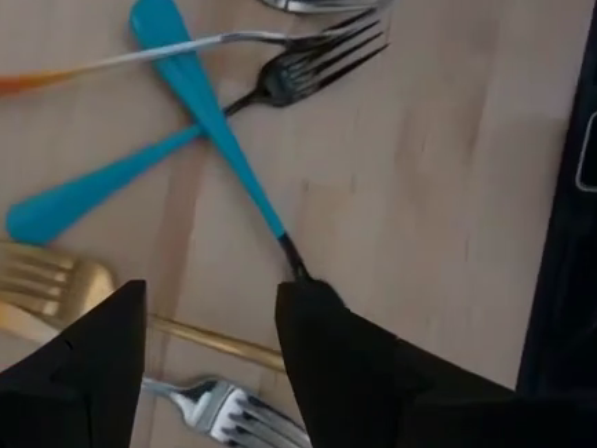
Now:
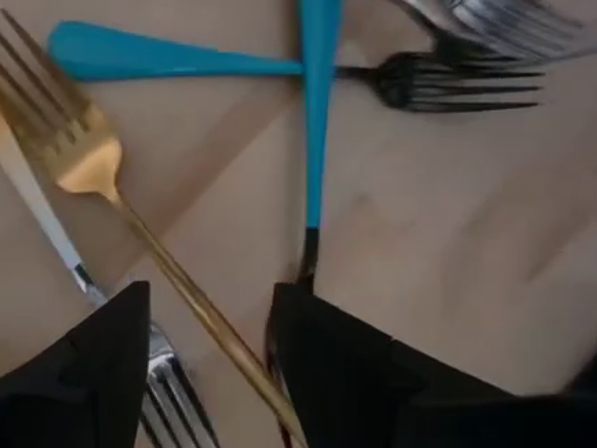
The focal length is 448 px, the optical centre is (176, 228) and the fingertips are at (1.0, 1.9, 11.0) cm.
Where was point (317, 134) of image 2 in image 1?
[241, 164]
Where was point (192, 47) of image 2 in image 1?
[112, 164]
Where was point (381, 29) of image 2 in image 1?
[240, 56]
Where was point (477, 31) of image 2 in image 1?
[312, 12]
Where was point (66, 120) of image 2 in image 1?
[52, 276]
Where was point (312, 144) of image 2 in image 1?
[242, 174]
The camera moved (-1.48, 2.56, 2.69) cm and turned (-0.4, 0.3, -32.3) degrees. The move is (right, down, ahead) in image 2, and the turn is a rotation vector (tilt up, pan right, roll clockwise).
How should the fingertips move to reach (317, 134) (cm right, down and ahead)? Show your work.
In image 1: (241, 164)
Lens distortion: small
Without the rotation = (241, 164) rotated by (0.4, -0.3, 32.3) degrees = (264, 205)
Disparity in y = 205 − 134 = 71 px
Pixels from centre = 205 − 228 = -23 px
Depth = (focal length × move down − pixels from centre × move ahead) / disparity = (448 × 2.56 − (-23) × 2.69) / 71 = (1146.88 − (-61.87)) / 71 = 1208.75 / 71 = 17.0 cm
Right of the camera = (x − centre x) × depth / focal length = (317 − 176) × 17.0 / 448 = 5.4 cm
Down from the camera = (y − centre y) × depth / focal length = (134 − 228) × 17.0 / 448 = -3.6 cm
From the fingertips = (right, down, depth) − fingertips = (5.4, -3.6, 17.0) − (1.0, 1.9, 11.0) = (4.4, -5.5, 6.0) cm
Between the fingers? no
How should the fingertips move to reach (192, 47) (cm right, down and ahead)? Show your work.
In image 1: (112, 164)
Lens distortion: small
Without the rotation = (112, 164) rotated by (0.4, -0.3, 32.3) degrees = (155, 136)
Disparity in y = 136 − 47 = 89 px
Pixels from centre = 136 − 228 = -92 px
Depth = (focal length × move down − pixels from centre × move ahead) / disparity = (448 × 2.56 − (-92) × 2.69) / 89 = (1146.88 − (-247.48)) / 89 = 1394.36 / 89 = 15.7 cm
Right of the camera = (x − centre x) × depth / focal length = (192 − 176) × 15.7 / 448 = 0.6 cm
Down from the camera = (y − centre y) × depth / focal length = (47 − 228) × 15.7 / 448 = -6.3 cm
From the fingertips = (right, down, depth) − fingertips = (0.6, -6.3, 15.7) − (1.0, 1.9, 11.0) = (-0.4, -8.2, 4.7) cm
Between the fingers? no
